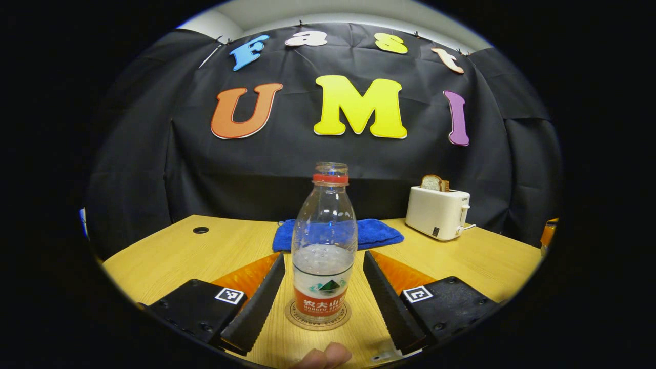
camera to pixel (287,81) distance pls
I need it in centimeters.
50.4
How far is pixel (443,178) from me, looking through this camera (centimeters)?
54.0
Depth reading at pixel (417,216) (centimeters)?
46.1
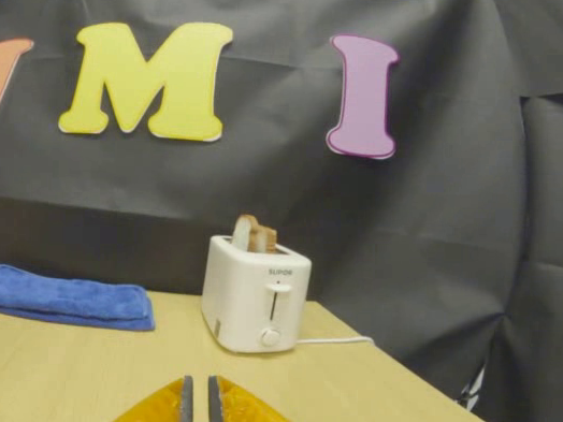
camera to pixel (326,366) distance pls
I need it in centimeters.
44.5
How far is pixel (155,381) from me, looking through this camera (centimeters)?
35.1
Depth reading at pixel (133,9) (centimeters)?
63.5
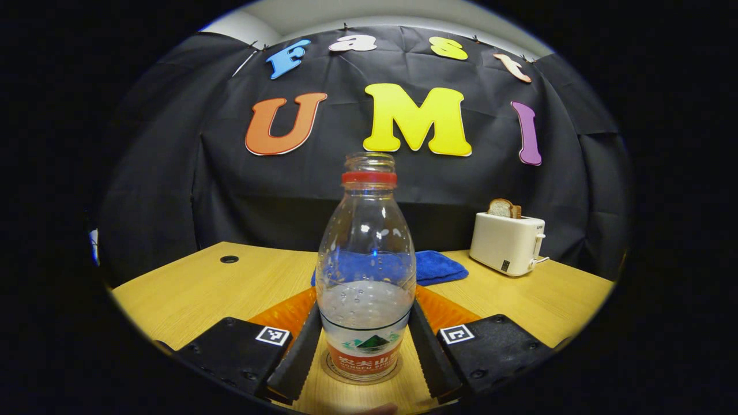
camera to pixel (366,122) distance pls
I need it in centimeters.
49.0
How far is pixel (394,272) from me, looking through this camera (centimeters)?
8.2
Depth reading at pixel (466,178) (centimeters)?
48.4
